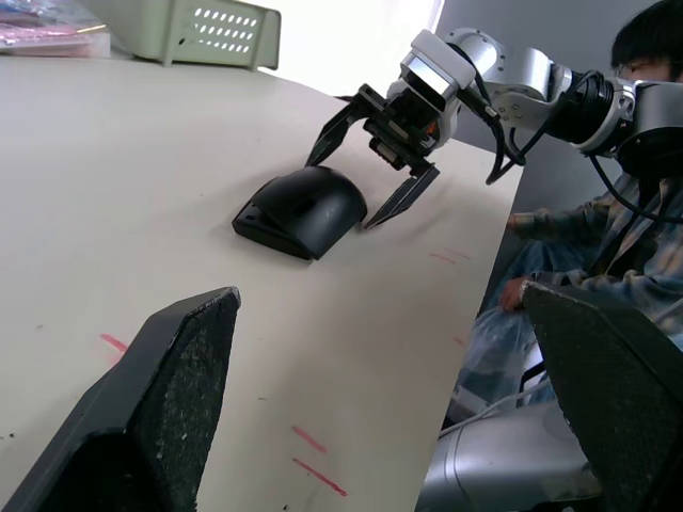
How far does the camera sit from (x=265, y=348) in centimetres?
18.3

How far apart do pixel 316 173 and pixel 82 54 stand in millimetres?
476

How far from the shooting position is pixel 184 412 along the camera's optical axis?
6.9 cm

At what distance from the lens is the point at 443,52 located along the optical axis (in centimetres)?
30.1

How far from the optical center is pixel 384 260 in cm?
28.7

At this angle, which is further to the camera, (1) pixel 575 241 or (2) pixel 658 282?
(1) pixel 575 241

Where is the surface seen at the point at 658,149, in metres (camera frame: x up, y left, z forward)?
(0.101, -0.288, 0.376)

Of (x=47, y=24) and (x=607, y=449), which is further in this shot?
(x=47, y=24)

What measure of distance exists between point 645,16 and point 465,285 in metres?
0.919

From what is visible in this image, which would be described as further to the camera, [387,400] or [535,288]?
[387,400]

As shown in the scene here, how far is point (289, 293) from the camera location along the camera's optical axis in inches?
8.78

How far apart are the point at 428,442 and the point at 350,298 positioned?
92mm

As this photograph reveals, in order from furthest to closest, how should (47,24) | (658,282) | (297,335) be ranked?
(658,282), (47,24), (297,335)

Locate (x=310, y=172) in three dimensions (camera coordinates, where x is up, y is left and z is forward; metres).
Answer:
(0.062, 0.023, 0.299)

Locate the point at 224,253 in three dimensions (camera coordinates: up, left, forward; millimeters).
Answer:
(4, 67, 240)

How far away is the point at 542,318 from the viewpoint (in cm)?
9.5

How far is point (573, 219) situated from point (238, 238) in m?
1.171

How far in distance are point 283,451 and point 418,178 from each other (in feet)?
0.813

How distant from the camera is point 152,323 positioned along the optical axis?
74mm

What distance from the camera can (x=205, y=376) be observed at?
0.079 m

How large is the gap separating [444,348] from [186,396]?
17.1 cm

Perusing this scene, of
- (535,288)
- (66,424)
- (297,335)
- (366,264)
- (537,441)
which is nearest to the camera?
(66,424)

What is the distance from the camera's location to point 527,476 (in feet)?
1.222
